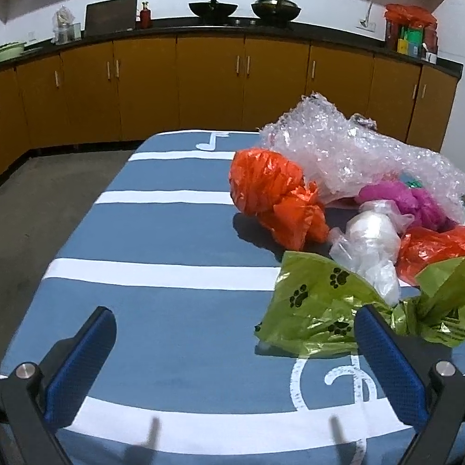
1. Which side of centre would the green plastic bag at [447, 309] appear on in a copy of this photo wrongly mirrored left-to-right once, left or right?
Left.
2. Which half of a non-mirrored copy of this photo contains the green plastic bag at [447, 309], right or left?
Right.
